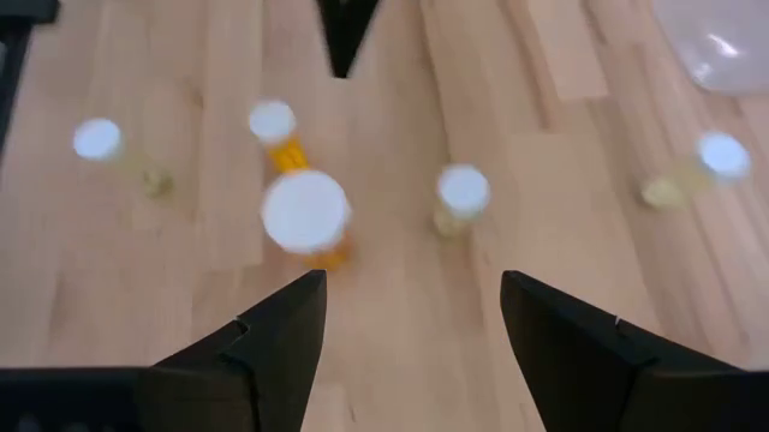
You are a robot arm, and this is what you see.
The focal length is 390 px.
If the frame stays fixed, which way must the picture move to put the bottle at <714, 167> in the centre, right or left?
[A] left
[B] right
[A] left
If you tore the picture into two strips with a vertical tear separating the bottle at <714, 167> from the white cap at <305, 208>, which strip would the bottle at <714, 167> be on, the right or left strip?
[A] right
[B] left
[A] right
